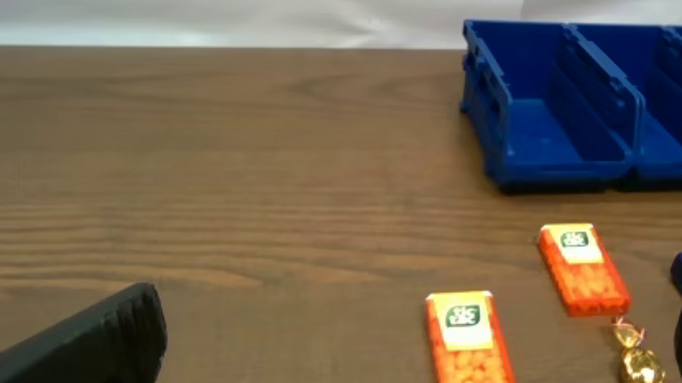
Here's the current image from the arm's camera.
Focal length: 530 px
**For the blue three-compartment tray at (605, 102) to reach the gold candy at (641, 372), which depth direction relative to the camera is needed: farther or closer?**
Closer

**I need the gripper to get closer to the gold candy. In the image, should it go down or up?**
Down

**Which lateral side of the fingertips, as seen in the photo, is the gold candy on?**
Right

**Which way — left or right — should the gripper slide to avoid the blue three-compartment tray at (605, 102)?**
Left

**Using the gold candy as the origin, is the blue three-compartment tray at (605, 102) up or down along the image's vertical axis?**
Up

